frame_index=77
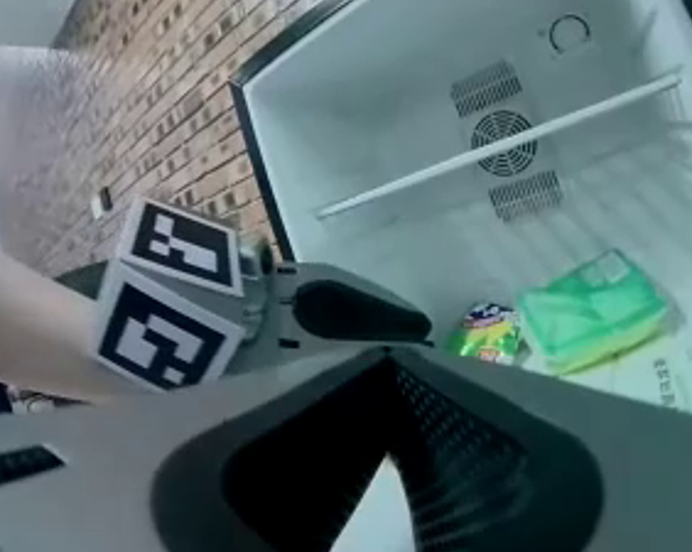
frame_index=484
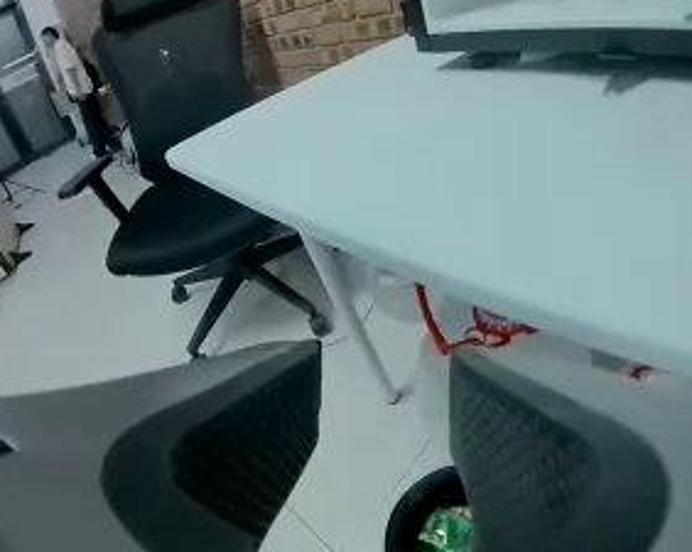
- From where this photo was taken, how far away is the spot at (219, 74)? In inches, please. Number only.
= 41.1
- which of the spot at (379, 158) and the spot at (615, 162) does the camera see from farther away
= spot at (379, 158)
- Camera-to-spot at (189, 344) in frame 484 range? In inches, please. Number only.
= 49.4
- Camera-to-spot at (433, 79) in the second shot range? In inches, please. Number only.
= 13.6
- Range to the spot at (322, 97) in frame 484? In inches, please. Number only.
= 16.1
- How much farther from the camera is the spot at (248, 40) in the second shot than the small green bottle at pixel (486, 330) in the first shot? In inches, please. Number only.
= 28.9
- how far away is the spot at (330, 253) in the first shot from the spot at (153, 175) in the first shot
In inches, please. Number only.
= 44.5
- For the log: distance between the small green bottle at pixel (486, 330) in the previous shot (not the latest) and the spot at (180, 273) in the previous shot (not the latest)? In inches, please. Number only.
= 14.0
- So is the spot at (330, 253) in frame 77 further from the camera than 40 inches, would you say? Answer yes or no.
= no
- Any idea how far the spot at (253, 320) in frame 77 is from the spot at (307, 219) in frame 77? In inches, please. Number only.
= 7.2
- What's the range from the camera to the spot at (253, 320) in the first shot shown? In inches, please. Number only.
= 9.3
